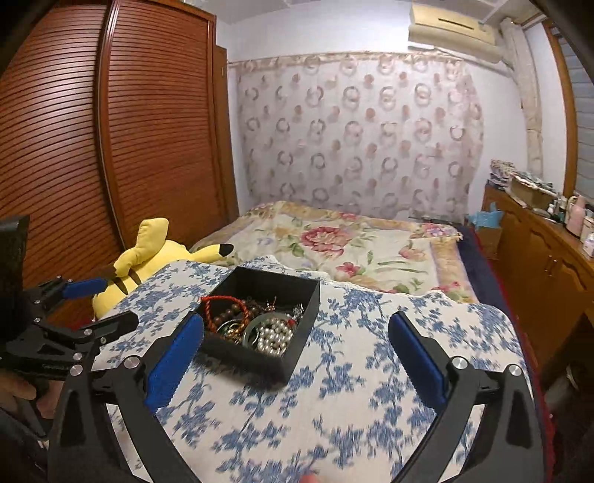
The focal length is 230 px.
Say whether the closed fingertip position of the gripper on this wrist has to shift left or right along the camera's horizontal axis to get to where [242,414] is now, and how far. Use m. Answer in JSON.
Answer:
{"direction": "left", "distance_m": 0.056}

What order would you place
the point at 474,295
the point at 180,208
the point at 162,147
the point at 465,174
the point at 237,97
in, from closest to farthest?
the point at 474,295
the point at 162,147
the point at 180,208
the point at 465,174
the point at 237,97

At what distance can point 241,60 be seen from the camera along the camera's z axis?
1.67 metres

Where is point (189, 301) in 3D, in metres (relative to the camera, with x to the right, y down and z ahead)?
(-0.181, 0.087, 0.353)

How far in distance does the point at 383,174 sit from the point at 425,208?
501mm

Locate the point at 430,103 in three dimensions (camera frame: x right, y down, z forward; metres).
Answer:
(1.132, -1.235, 1.385)

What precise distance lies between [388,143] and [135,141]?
1.84 m

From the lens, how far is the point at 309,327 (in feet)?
0.92

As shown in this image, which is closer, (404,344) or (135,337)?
(404,344)

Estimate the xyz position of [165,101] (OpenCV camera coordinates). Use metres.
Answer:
(-0.610, -0.697, 0.777)

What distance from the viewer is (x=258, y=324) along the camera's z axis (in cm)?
27.7

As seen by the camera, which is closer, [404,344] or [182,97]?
[404,344]

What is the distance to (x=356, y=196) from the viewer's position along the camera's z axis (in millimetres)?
2020

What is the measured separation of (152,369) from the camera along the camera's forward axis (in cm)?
6.2

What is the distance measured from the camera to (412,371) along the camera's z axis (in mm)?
77

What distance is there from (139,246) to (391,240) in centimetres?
110.3

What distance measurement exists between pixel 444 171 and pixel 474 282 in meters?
1.31

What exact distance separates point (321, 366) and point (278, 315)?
0.274ft

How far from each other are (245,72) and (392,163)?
168.6cm

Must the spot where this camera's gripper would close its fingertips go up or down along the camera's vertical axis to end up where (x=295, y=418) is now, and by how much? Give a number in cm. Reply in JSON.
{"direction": "down", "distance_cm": 13.1}

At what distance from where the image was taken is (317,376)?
0.23 metres

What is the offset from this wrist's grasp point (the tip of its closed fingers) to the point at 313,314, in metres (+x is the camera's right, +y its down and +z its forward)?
(0.021, 0.046, 0.156)

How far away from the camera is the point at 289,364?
216 mm

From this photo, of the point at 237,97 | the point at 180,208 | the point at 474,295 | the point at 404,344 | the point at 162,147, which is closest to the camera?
the point at 404,344

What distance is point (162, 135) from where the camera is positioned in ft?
2.70

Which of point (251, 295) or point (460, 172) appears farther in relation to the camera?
point (460, 172)

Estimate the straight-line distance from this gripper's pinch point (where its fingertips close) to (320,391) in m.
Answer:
0.14
